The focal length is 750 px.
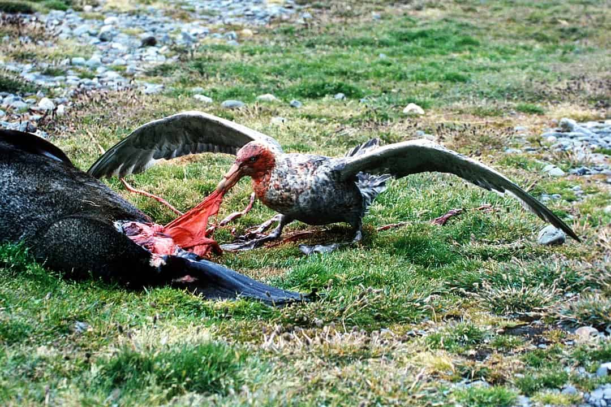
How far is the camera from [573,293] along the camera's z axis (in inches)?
235

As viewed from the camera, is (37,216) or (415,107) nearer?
(37,216)

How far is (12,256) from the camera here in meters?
5.29

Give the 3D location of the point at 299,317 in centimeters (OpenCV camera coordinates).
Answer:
(-4, 81, 529)

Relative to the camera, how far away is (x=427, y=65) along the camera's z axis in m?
15.2

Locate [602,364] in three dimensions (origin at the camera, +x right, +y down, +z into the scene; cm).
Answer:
(187, 101, 472)

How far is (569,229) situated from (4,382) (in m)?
4.69

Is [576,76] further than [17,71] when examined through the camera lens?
Yes

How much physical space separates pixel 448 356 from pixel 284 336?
3.56 feet

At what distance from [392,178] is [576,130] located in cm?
522

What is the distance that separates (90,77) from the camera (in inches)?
496

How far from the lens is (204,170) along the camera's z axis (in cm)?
881

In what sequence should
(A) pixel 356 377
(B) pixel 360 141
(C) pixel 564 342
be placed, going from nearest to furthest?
(A) pixel 356 377 → (C) pixel 564 342 → (B) pixel 360 141

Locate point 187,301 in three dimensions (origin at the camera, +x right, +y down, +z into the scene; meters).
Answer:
(-0.82, 0.69, 5.24)

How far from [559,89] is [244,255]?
9.06 m

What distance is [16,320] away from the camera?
15.0 feet

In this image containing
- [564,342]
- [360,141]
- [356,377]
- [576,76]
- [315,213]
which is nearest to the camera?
[356,377]

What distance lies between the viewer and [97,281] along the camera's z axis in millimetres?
5285

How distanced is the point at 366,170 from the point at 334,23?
464 inches

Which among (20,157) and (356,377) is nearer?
(356,377)

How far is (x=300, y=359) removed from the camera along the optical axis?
4.58 metres

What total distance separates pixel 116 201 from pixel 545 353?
11.3 ft

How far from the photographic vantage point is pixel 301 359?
458 cm
